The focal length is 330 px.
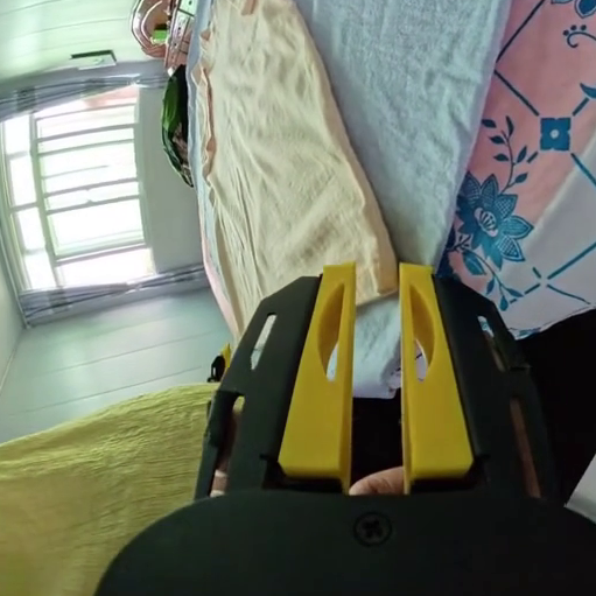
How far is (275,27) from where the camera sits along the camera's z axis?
272 millimetres

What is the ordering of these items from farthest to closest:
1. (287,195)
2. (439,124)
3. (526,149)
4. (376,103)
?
(287,195)
(376,103)
(439,124)
(526,149)

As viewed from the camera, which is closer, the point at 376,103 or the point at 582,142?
the point at 582,142

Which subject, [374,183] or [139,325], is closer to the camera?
[374,183]

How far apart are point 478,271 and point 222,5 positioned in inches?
28.71

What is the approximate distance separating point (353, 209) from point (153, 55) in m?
3.523

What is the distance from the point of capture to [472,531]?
0.132ft

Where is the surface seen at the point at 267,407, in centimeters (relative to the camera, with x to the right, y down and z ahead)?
(-0.8, 2.5, 7.4)

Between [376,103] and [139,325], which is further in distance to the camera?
[139,325]

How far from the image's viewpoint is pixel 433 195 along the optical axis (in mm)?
147

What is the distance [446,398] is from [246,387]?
0.048 m

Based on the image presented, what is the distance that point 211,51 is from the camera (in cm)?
61.9

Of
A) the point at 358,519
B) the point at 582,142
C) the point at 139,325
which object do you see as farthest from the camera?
the point at 139,325

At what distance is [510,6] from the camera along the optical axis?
0.258 ft

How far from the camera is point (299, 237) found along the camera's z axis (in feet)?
1.026

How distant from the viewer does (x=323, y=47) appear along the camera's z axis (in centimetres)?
21.5

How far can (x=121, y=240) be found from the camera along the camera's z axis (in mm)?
3779

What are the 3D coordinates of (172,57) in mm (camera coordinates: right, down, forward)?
(-1203, -1971, 2283)

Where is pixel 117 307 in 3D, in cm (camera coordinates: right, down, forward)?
(-231.7, 13.5, 392.4)

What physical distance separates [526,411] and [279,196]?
33.0cm

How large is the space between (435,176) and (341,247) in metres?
0.108

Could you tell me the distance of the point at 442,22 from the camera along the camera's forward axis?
0.114 m

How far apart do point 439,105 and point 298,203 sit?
0.622ft
